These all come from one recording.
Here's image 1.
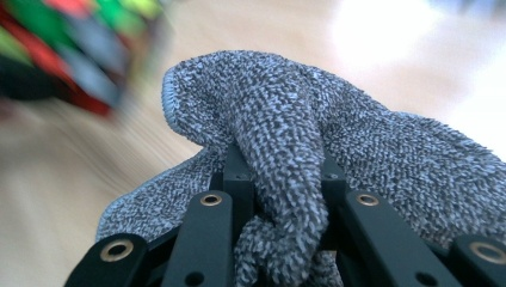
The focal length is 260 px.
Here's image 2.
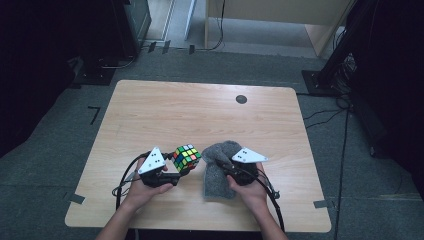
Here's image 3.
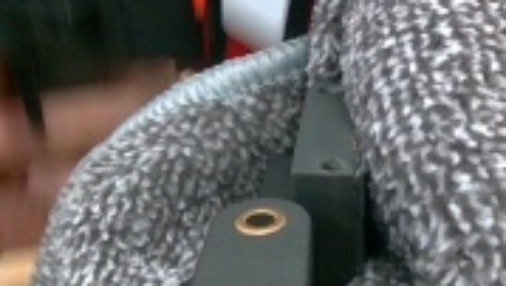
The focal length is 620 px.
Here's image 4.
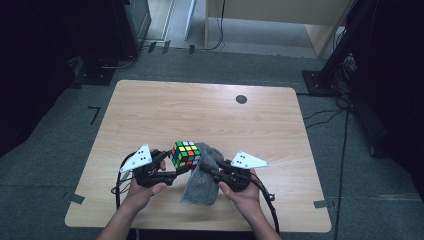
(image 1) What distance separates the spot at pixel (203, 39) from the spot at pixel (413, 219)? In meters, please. 0.356 m.
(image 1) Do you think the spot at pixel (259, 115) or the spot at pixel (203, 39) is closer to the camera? The spot at pixel (259, 115).
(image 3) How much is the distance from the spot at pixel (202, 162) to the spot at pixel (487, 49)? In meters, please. 0.043 m.
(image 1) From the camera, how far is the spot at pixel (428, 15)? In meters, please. 0.354 m.
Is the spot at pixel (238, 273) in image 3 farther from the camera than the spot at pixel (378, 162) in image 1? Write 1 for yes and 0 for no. 0
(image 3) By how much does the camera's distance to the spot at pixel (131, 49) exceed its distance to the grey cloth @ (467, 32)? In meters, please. 0.041 m.
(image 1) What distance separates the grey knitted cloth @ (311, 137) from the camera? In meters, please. 0.084 m.
